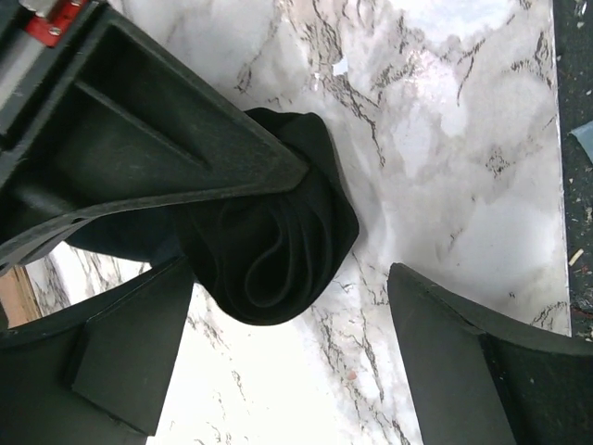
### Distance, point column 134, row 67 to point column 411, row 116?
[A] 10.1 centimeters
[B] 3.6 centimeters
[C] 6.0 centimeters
[A]

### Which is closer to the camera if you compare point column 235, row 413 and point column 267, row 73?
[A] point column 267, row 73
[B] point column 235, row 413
[A]

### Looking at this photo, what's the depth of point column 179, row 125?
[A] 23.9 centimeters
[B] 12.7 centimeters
[B]

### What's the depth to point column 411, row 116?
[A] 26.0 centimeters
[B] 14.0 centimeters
[B]

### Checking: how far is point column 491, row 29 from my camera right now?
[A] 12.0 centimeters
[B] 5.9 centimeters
[A]

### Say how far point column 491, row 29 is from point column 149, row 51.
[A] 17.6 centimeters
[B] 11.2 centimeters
[B]

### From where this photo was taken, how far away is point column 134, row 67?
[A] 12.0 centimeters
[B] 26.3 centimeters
[A]

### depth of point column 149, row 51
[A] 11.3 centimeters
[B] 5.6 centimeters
[A]

